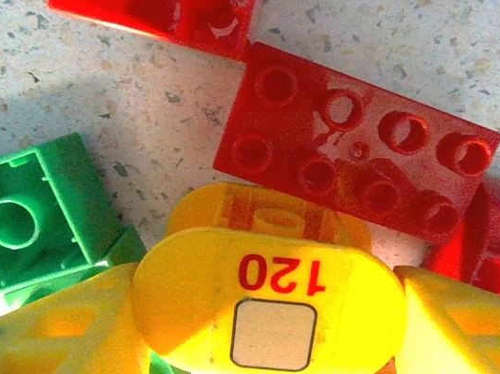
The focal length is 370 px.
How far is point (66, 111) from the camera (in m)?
0.103
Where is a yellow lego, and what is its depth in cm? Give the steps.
Pixel: (229, 301)
Endpoints: (132, 295), (404, 311)
Size in pixels = √((404 - 132)² + (311 - 295)²) = 272 px
Actual size ≈ 5.4 cm
Depth = focal length × actual size / size in pixels = 370 × 5.4 / 272 = 7.3 cm
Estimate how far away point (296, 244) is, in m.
0.071
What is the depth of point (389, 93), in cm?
8.4
